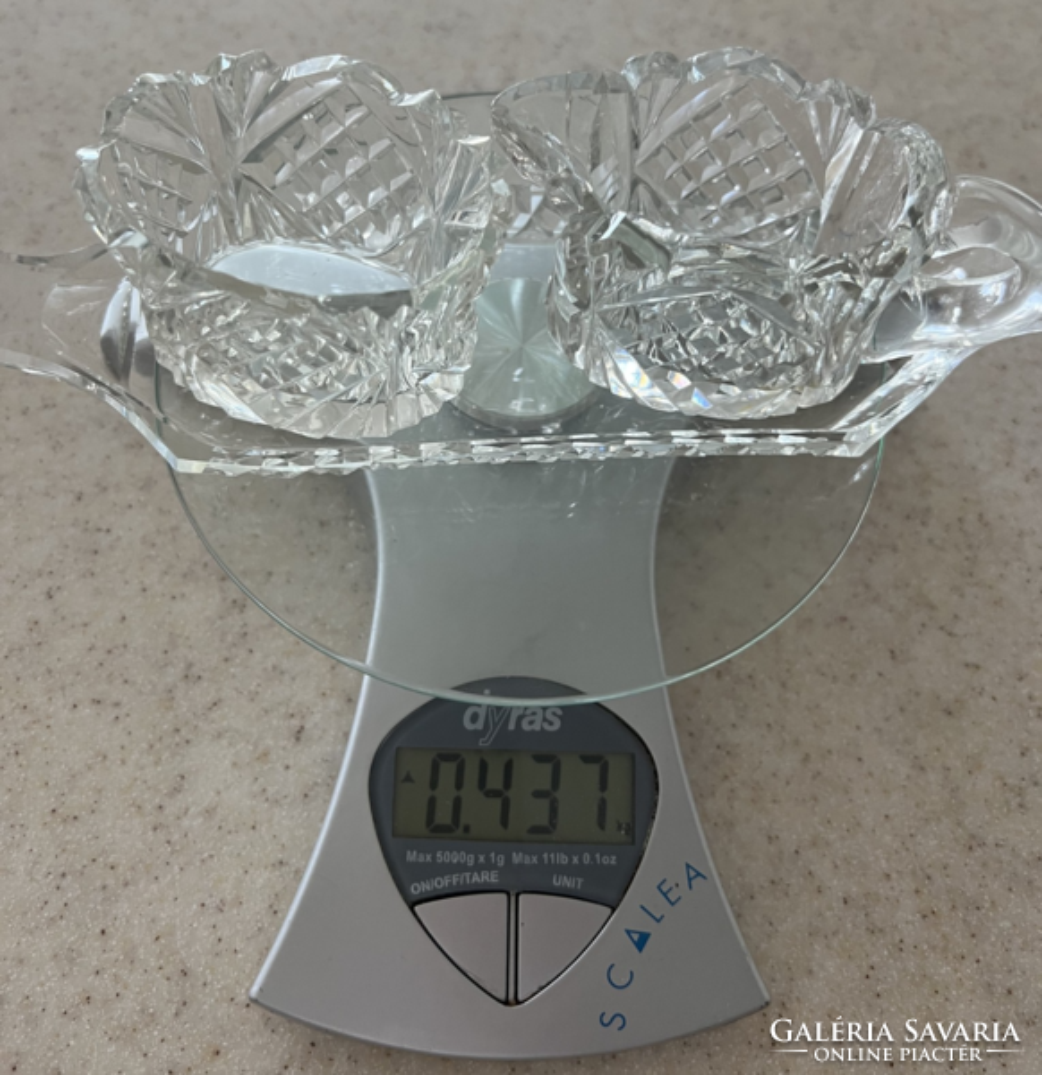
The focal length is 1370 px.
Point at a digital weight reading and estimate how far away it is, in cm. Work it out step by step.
Pixel: (514, 796)
Edge pixels: (394, 792), (632, 799)
Size in the image = √((632 − 394)² + (799 − 792)²) = 238 px
True size ≈ 6.1 cm
Depth = focal length × true size / size in the image = 1370 × 6.1 / 238 = 35.1 cm
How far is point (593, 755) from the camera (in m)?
0.357
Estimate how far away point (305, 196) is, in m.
0.352
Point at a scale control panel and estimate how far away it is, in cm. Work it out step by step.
Pixel: (512, 828)
Edge pixels: (505, 678), (516, 1004)
Size in the image = √((516 − 505)² + (1004 − 678)²) = 326 px
True size ≈ 8.4 cm
Depth = focal length × true size / size in the image = 1370 × 8.4 / 326 = 35.3 cm
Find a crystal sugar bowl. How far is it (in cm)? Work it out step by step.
Pixel: (298, 239)
Edge pixels: (108, 113), (469, 350)
Size in the image = √((469 − 108)² + (350 − 113)²) = 432 px
True size ≈ 10.4 cm
Depth = focal length × true size / size in the image = 1370 × 10.4 / 432 = 33.0 cm
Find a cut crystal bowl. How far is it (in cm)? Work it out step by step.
Pixel: (722, 224)
Edge pixels: (514, 163), (912, 278)
Size in the image = √((912 − 514)² + (278 − 163)²) = 414 px
True size ≈ 9.7 cm
Depth = focal length × true size / size in the image = 1370 × 9.7 / 414 = 32.1 cm
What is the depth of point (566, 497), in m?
0.370
